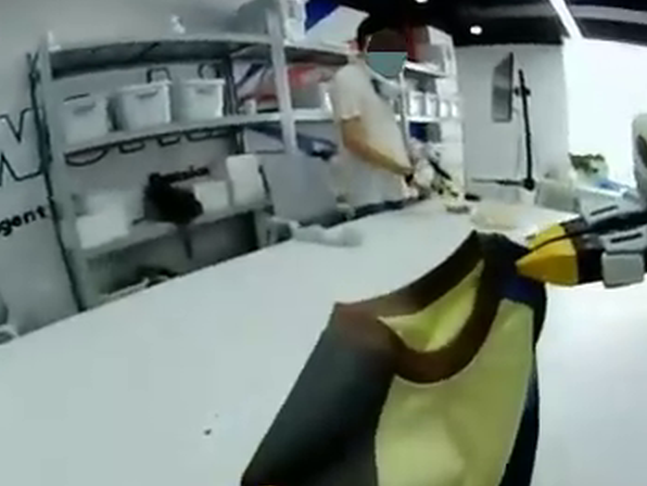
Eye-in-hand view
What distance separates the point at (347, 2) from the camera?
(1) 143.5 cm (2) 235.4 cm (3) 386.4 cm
3
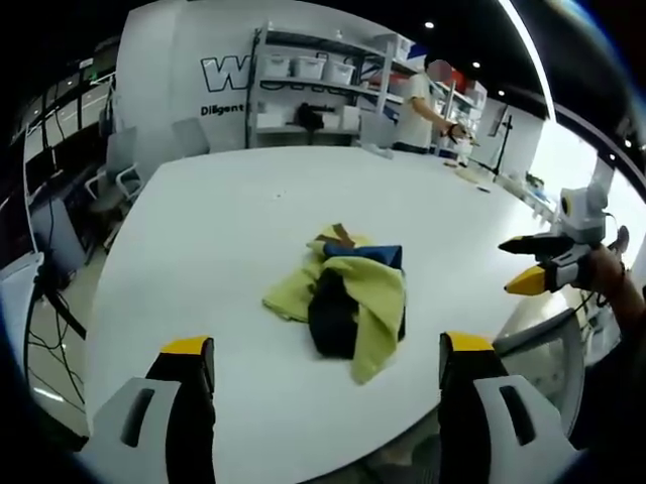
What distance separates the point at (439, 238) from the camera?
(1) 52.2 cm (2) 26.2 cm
1
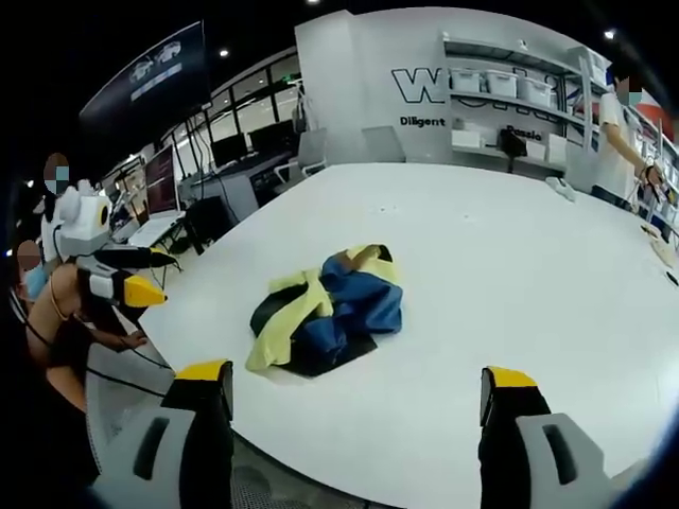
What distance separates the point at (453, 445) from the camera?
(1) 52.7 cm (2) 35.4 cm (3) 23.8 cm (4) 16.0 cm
4
